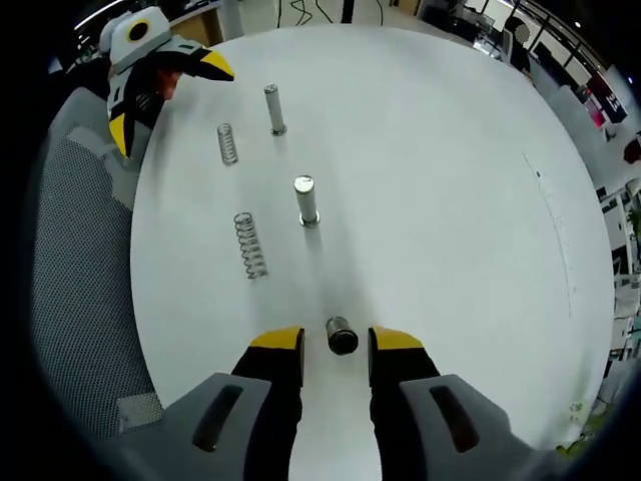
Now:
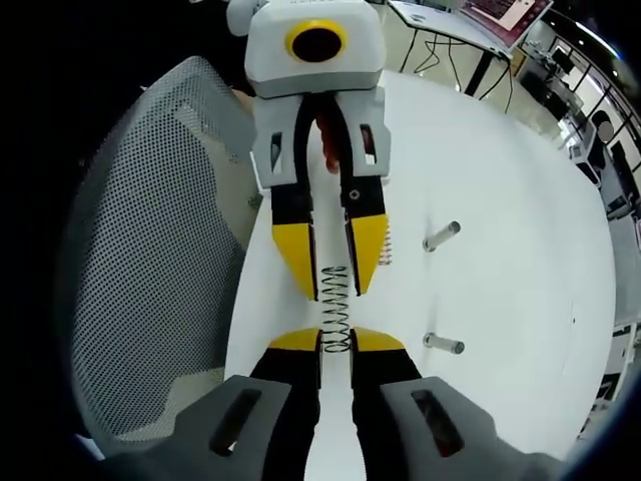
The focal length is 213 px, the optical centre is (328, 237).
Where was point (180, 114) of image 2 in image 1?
[73, 133]
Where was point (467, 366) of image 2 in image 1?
[389, 238]
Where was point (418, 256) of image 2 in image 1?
[268, 144]
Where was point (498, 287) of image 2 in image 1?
[390, 142]
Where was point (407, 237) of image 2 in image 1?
[254, 135]
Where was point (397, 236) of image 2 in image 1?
[243, 138]
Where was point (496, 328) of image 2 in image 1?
[412, 184]
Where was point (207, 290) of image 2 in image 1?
[114, 263]
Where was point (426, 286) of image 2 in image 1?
[283, 164]
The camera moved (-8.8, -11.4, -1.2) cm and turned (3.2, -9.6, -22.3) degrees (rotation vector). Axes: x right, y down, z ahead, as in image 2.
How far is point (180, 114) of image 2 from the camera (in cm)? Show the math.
Match in image 1: (73, 133)
Lens distortion: too large to triangulate
Depth by eye ~ 14.1 cm
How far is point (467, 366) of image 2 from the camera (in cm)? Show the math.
Match in image 1: (389, 238)
Lens distortion: too large to triangulate
Depth by eye ~ 17.2 cm
